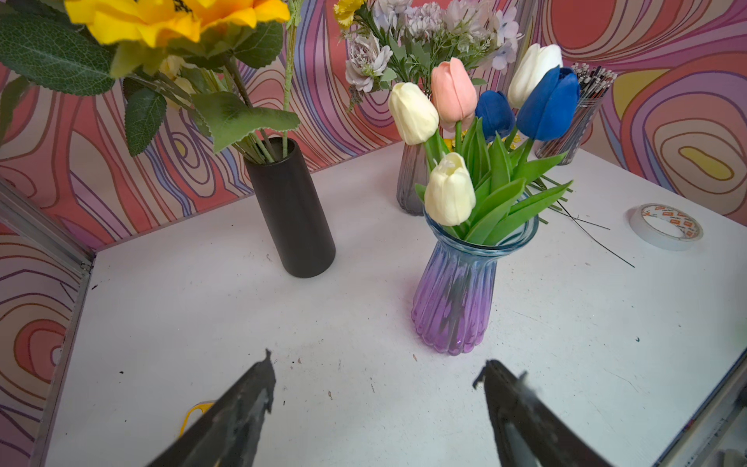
Input: How do I get the tape roll seen at (660, 239) to the location of the purple vase seen at (452, 300)? Answer in camera directions: left/right, up/down, forward/back. Give it in centimetres. Positive means left and up and forward.
Output: 41.1, -5.8, -16.3
Input: Moving the tape roll toward the black vase seen at (281, 180): is that a move to the left or to the right in this view?
Output: left
Input: Would a finger opening of 15 cm be too small for the black vase seen at (281, 180)? True or false?
Output: false
Input: Hey, in this wrist-cam shot, is the black vase seen at (281, 180) down or up from the purple vase seen at (452, 300)?
Output: up
